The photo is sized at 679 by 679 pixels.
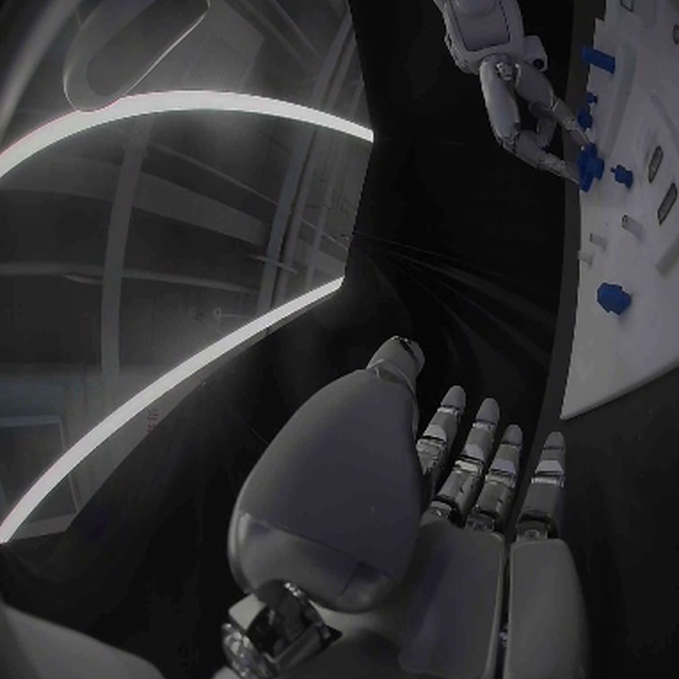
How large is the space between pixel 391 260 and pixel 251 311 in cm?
180.1

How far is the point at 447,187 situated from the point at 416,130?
12.48 inches

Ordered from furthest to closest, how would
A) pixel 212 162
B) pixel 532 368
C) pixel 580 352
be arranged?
pixel 212 162 → pixel 532 368 → pixel 580 352

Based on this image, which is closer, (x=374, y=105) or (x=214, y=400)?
(x=214, y=400)

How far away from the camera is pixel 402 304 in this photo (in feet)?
3.45

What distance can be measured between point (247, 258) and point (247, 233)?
226 millimetres

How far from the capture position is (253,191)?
6.956 ft

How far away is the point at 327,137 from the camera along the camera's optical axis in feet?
8.05

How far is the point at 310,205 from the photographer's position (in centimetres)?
261.1

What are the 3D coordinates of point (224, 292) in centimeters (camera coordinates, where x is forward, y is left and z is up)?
(227.5, 112.4, 37.7)

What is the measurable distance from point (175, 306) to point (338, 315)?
1.68m

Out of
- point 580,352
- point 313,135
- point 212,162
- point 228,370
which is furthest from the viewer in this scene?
point 313,135

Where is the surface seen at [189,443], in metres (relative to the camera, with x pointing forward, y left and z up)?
(0.644, 0.461, -0.237)

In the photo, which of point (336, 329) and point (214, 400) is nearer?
point (214, 400)

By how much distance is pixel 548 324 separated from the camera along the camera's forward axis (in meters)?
0.74

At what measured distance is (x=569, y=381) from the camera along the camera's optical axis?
150 mm

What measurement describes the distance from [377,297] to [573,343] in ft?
3.21

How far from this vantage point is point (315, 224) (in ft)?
9.08

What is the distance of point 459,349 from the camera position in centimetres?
85.6

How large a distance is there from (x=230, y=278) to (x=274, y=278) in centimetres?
50.6

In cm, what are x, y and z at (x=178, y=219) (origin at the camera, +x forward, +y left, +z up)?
(159.2, 123.3, 73.5)

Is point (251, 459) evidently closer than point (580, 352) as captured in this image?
No

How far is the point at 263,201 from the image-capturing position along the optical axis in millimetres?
2243
